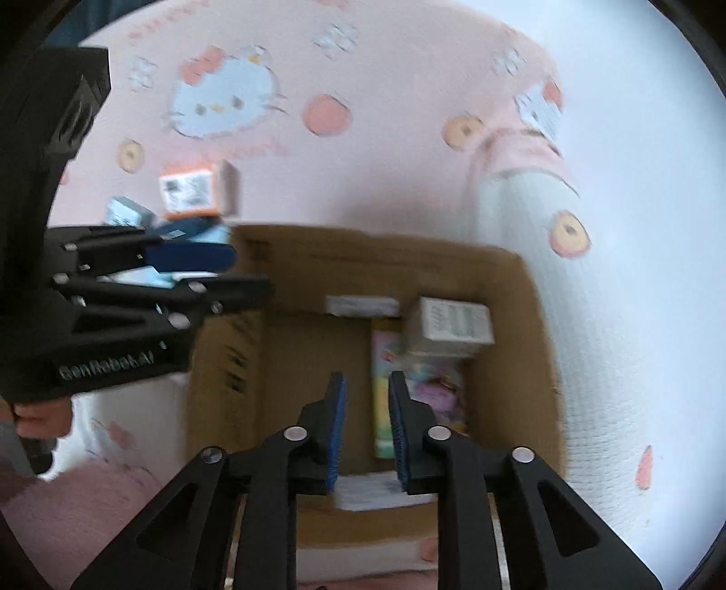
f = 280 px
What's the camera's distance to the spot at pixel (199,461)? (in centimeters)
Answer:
6.4 centimeters
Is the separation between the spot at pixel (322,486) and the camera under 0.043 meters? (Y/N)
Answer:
N
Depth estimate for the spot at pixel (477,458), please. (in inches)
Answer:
2.6 inches
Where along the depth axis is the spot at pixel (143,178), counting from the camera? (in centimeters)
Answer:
37.4 centimeters
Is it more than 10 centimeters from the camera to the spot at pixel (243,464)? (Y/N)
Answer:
N
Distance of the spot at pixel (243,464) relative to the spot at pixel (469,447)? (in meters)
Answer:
0.068 meters
